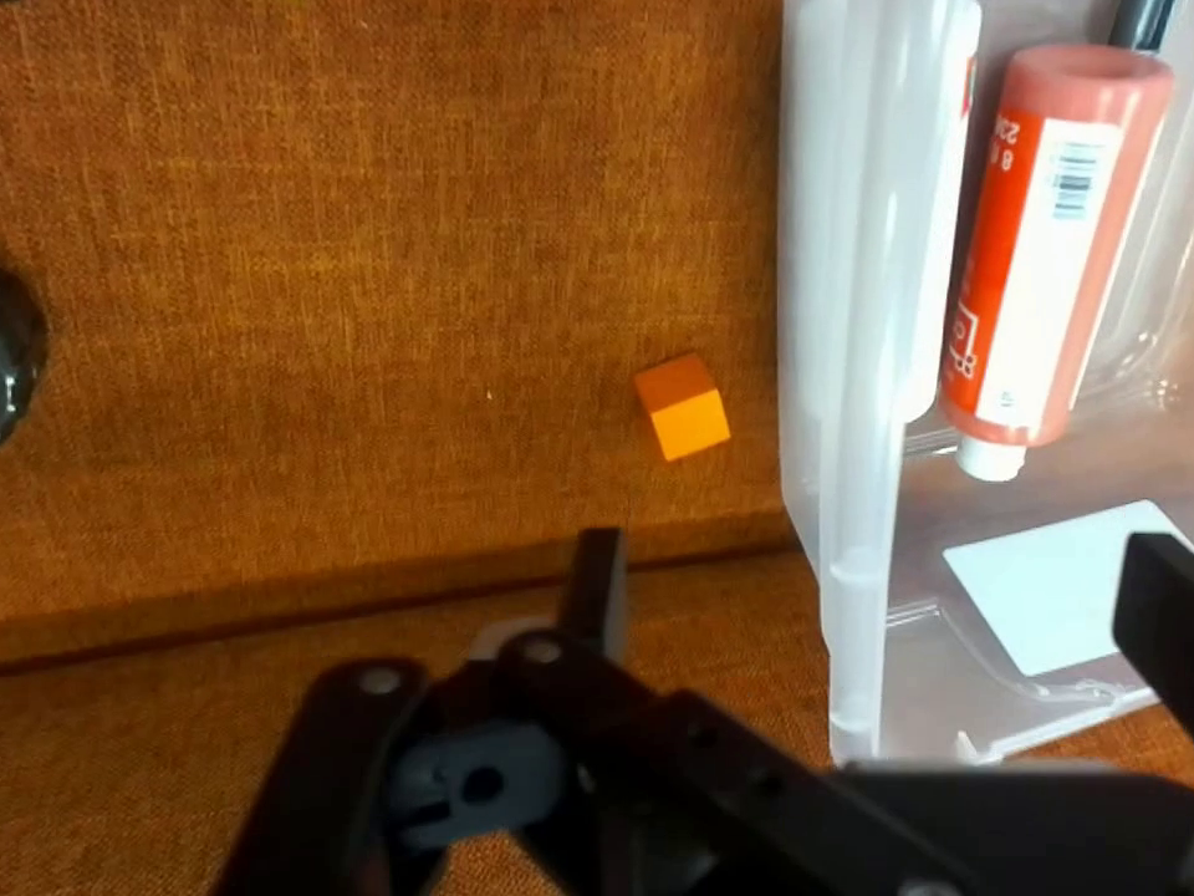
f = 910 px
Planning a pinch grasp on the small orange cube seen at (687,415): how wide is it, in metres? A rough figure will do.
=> About 0.03 m.
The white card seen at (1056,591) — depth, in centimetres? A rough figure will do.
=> About 37 cm.
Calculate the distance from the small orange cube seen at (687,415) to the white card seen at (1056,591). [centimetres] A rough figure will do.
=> About 17 cm.
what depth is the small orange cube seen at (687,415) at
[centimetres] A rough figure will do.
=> About 35 cm.
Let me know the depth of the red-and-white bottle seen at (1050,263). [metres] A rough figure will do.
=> About 0.30 m.
